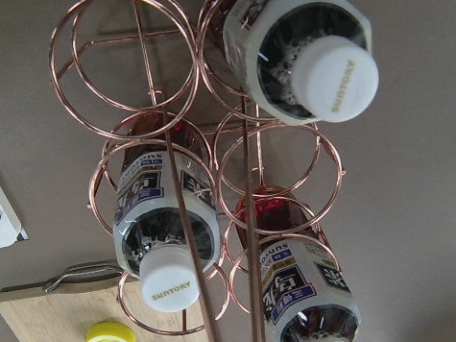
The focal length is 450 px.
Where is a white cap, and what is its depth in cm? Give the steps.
Location: (335, 76)
Endpoints: (304, 48), (365, 108)
Apparent size = sqrt((365 - 304)^2 + (108 - 48)^2) = 86 px
Physical size ≈ 3.5 cm
Distance from the camera = focal length * physical size / apparent size = 450 * 3.5 / 86 = 18.3 cm
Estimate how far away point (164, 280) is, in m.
0.231
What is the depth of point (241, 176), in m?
0.441
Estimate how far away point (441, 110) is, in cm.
40.6
